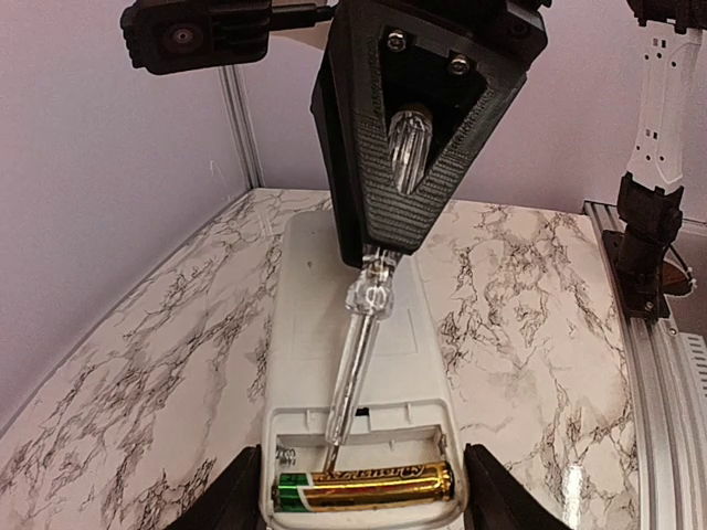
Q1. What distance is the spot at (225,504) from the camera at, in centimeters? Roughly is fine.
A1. From where the picture was taken, the spot at (225,504) is about 6 centimeters away.

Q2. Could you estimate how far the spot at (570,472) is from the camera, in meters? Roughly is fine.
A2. The camera is separated from the spot at (570,472) by 0.25 meters.

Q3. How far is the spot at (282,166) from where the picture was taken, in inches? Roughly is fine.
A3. In camera coordinates, the spot at (282,166) has a depth of 32 inches.

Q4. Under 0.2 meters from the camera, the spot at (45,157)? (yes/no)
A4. No.

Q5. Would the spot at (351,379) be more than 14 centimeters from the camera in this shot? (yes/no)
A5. No.

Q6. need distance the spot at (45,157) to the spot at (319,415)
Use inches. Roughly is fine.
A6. From the spot at (45,157) to the spot at (319,415) it is 22 inches.

